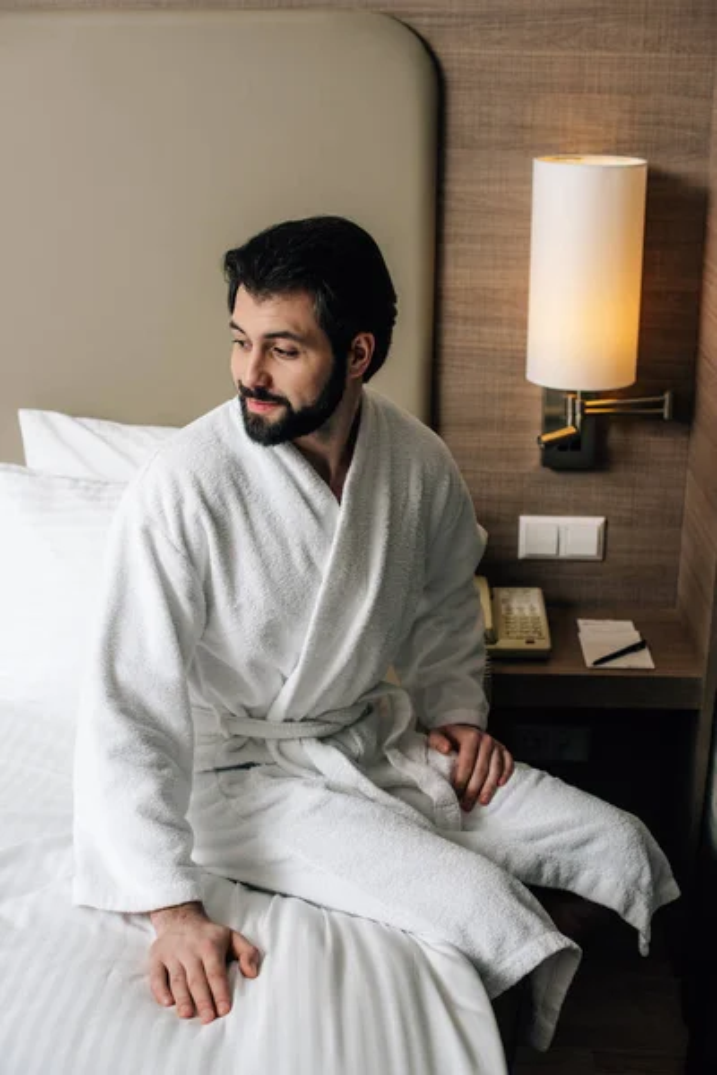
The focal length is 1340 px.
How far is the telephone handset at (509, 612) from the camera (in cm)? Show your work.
Edge pixels: (513, 586), (513, 657)
Real span across the view ≈ 12.6 cm
Span in the image = 657 - 586 = 71 px
Distance = focal length · real span / span in the image = 1340 · 12.6 / 71 = 237.8 cm
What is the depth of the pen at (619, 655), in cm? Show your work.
Edge pixels: (591, 667), (646, 642)
Real span across the view ≈ 10.5 cm
Span in the image = √((646 - 591)² + (667 - 642)²) = 60 px
Distance = focal length · real span / span in the image = 1340 · 10.5 / 60 = 234.5 cm
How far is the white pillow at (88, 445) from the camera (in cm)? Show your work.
Edge pixels: (19, 409), (178, 431)
Real span across the view ≈ 28.8 cm
Span in the image = √((178 - 19)² + (431 - 409)²) = 161 px
Distance = focal length · real span / span in the image = 1340 · 28.8 / 161 = 239.7 cm
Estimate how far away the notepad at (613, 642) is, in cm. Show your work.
Edge pixels: (579, 644), (648, 646)
Real span across the view ≈ 12.4 cm
Span in the image = √((648 - 579)² + (646 - 644)²) = 69 px
Distance = focal length · real span / span in the image = 1340 · 12.4 / 69 = 240.8 cm
